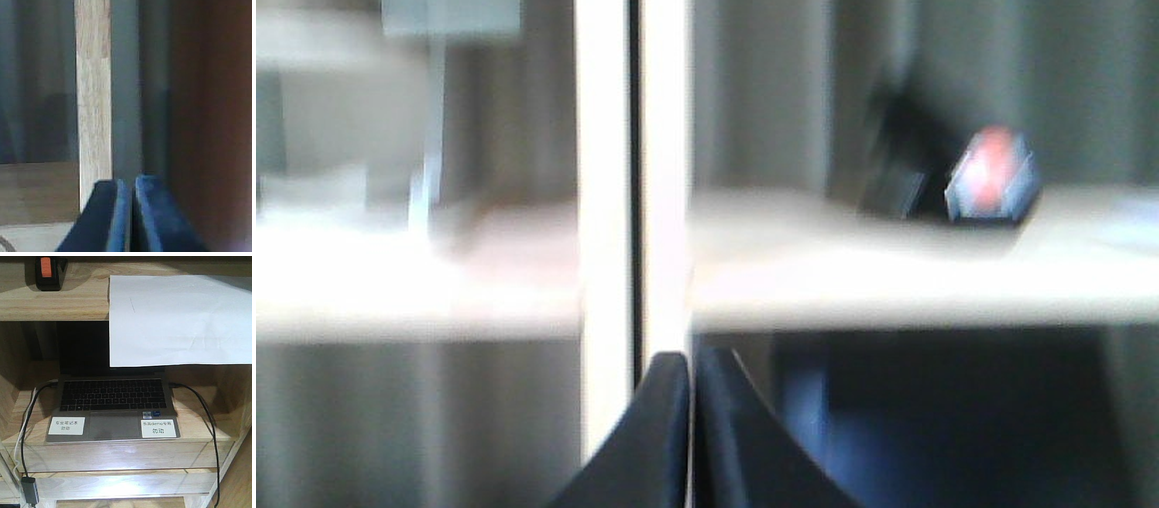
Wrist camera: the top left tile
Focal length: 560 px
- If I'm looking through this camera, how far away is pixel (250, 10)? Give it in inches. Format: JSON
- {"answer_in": 17}
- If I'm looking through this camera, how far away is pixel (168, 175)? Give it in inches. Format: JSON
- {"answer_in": 31}
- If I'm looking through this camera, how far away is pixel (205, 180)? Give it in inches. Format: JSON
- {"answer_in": 24}
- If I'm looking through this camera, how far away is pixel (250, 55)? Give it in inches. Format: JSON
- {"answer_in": 17}
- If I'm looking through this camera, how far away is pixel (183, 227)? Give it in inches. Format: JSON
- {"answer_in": 4}
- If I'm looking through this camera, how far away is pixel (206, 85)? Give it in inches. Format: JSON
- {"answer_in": 22}
